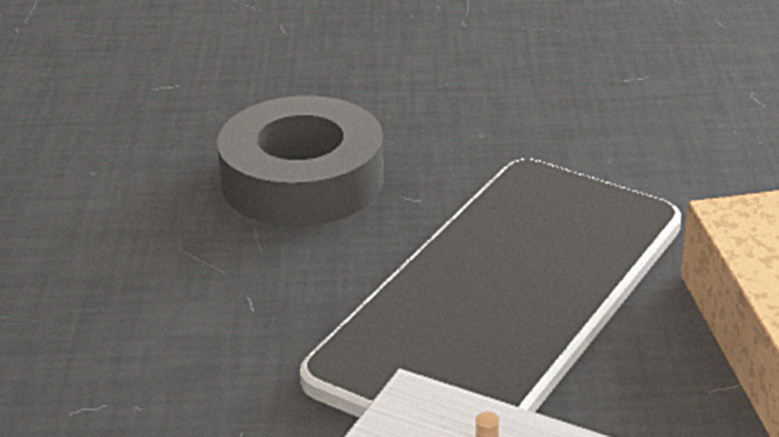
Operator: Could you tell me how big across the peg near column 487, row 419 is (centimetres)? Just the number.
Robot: 0.6
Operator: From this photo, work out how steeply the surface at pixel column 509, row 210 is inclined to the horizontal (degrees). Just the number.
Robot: 0
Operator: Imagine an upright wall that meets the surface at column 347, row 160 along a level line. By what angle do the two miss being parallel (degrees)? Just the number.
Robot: 89
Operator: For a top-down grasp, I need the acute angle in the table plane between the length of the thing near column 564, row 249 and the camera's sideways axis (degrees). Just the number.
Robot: 57
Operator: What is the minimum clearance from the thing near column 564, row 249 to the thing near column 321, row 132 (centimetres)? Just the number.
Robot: 3.5
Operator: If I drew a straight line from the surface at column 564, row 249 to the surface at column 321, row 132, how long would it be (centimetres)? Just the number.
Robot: 11.3
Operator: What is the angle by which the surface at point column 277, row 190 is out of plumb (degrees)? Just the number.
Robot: 1
